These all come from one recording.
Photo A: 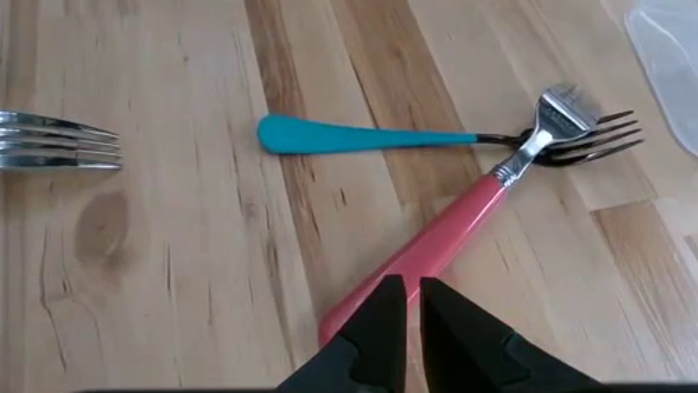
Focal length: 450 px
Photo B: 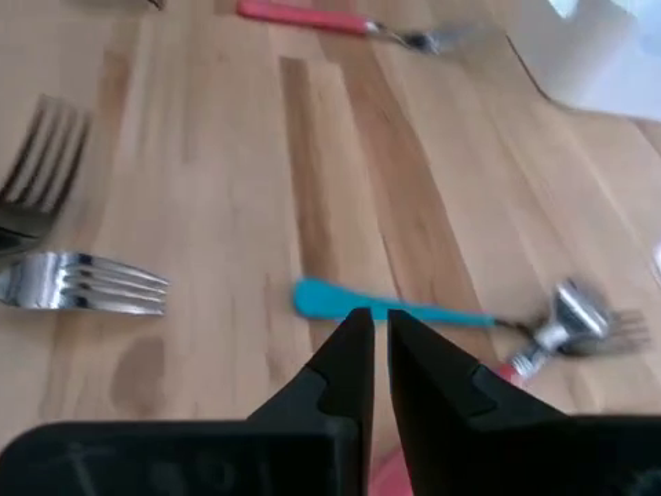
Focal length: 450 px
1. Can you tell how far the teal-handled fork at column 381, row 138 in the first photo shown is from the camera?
about 0.200 meters
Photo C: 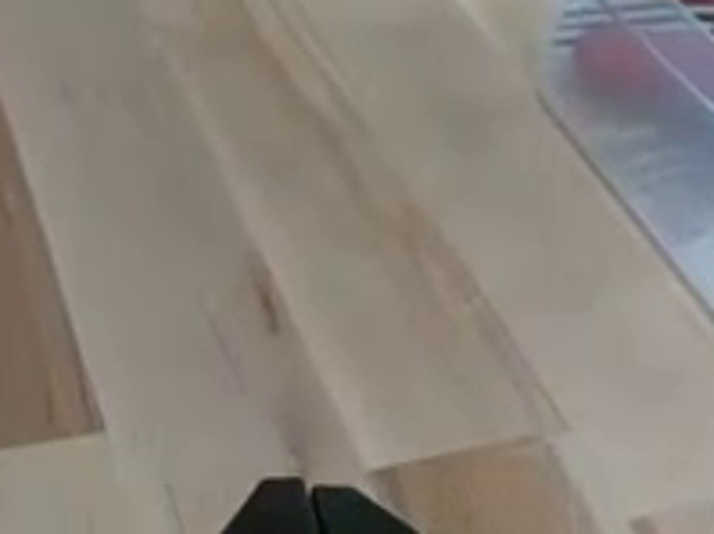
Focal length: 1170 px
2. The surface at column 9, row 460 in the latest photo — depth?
about 0.199 meters
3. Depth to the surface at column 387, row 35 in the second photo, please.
about 0.362 meters
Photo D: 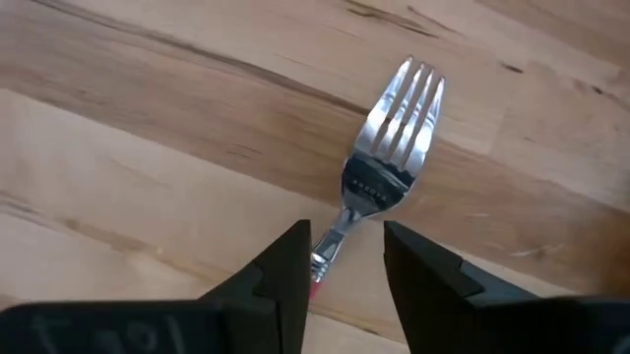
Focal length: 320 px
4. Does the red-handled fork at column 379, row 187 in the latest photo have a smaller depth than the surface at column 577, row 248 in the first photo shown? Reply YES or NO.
YES
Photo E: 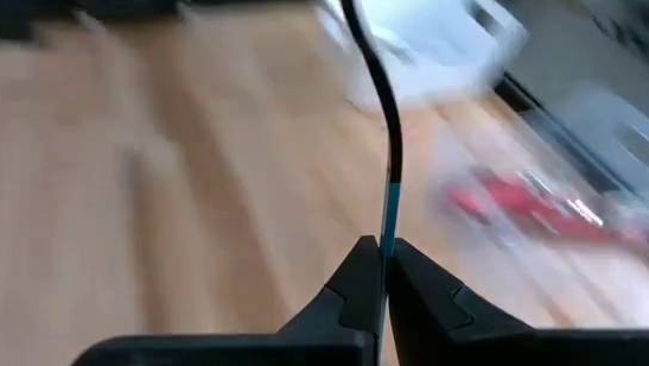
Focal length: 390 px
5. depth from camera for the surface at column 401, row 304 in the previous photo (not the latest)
about 0.089 meters
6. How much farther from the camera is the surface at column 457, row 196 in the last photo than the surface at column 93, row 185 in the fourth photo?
0.205 meters
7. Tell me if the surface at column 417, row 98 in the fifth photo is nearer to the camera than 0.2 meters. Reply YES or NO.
NO
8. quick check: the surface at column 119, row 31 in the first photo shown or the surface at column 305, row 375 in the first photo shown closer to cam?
the surface at column 305, row 375 in the first photo shown
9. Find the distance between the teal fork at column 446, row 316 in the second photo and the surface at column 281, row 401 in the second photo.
about 0.160 meters
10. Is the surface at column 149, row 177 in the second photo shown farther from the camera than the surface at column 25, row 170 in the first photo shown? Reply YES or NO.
YES
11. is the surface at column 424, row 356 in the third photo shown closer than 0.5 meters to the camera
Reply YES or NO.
YES
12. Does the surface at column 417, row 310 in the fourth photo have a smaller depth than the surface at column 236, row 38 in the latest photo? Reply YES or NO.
YES
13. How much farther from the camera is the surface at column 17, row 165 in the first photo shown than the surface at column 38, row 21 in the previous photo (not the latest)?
0.033 meters
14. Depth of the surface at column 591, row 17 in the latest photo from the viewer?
about 2.684 meters
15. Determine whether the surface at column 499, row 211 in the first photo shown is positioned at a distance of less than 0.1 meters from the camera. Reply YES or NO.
NO
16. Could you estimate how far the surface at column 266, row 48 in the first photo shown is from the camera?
about 0.220 meters
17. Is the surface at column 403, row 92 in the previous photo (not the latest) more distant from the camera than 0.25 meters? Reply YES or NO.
NO
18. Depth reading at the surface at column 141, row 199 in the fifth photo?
about 0.313 meters
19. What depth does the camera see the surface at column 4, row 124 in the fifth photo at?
about 0.351 meters
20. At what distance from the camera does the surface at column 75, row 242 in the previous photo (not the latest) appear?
about 0.143 meters
